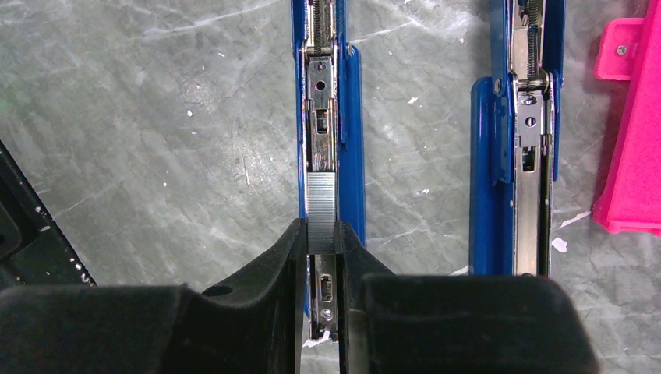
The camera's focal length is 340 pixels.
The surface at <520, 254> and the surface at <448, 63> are 0.095 m apart.
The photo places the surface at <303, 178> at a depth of 0.159 m.
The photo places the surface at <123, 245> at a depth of 0.207 m.
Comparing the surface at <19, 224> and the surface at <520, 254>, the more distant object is the surface at <19, 224>.
